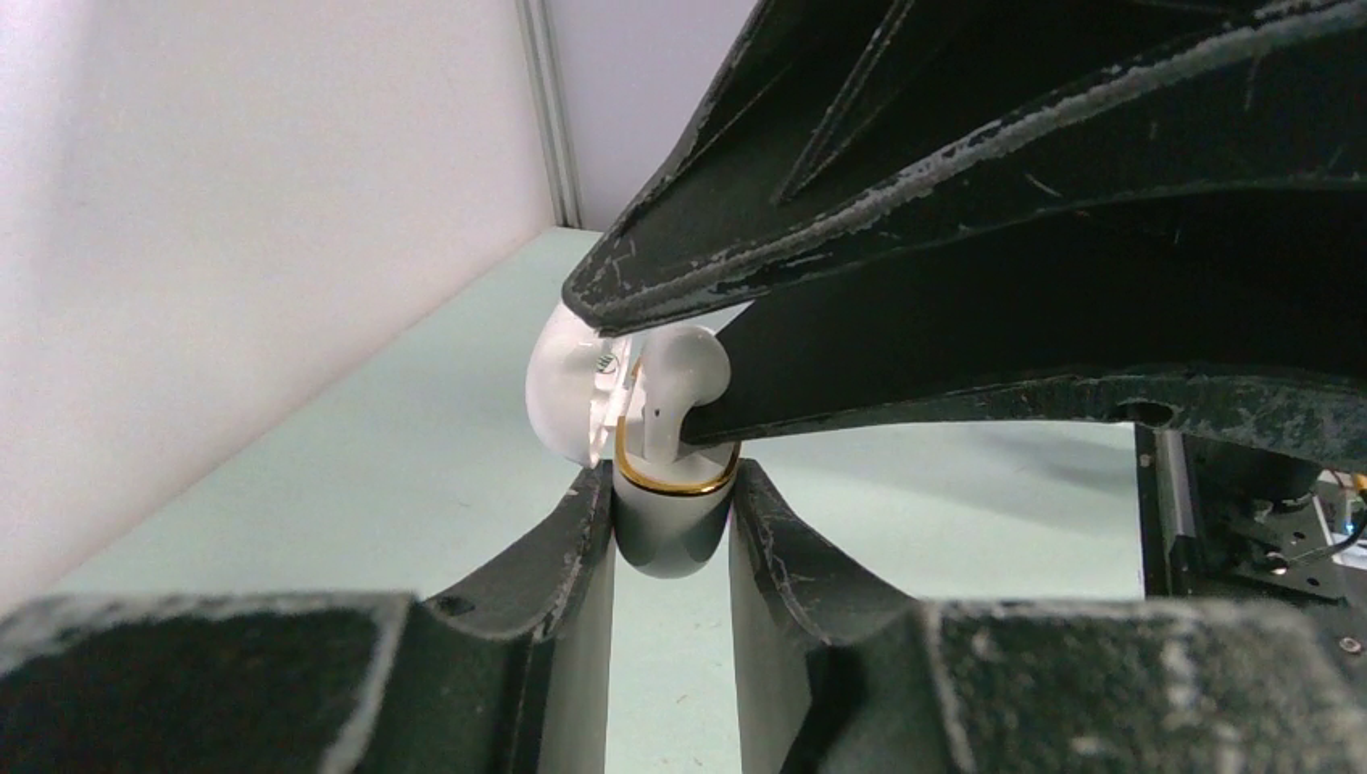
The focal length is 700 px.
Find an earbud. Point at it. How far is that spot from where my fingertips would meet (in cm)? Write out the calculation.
Where the fingertips would meet: at (681, 476), depth ≈ 14.9 cm
Earbud: at (685, 363), depth ≈ 11.5 cm
Ahead = object depth - fingertip depth = 11.5 - 14.9 = -3.4 cm
Right of the fingertips ≈ 0.1 cm
Down from the fingertips ≈ -2.3 cm
Total distance = √(ahead² + right² + down²) = √((-3.4)² + 0.1² + (-2.3)²) = 4.1 cm
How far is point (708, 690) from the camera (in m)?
0.404
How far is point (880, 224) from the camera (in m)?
0.085
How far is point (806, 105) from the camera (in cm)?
10.2
